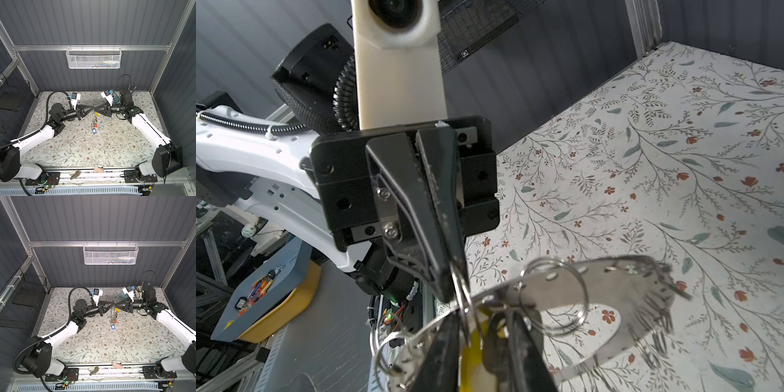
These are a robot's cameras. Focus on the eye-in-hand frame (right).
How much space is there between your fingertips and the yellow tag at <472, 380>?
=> About 0.018 m.
